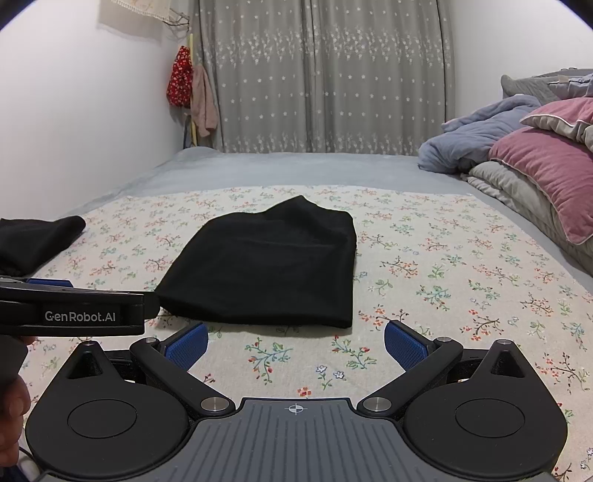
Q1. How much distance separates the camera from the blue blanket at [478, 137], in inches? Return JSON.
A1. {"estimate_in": 31.9}

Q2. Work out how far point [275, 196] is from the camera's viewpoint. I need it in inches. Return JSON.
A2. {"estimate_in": 25.9}

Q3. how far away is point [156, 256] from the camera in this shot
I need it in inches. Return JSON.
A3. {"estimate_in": 16.0}

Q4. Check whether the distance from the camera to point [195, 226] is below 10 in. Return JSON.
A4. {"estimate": false}

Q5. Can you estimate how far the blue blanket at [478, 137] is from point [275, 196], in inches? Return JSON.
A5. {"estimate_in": 31.4}

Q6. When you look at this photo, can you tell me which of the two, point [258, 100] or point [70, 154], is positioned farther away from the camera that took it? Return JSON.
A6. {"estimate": "point [258, 100]"}

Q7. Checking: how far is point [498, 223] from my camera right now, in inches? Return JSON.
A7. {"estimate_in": 19.0}

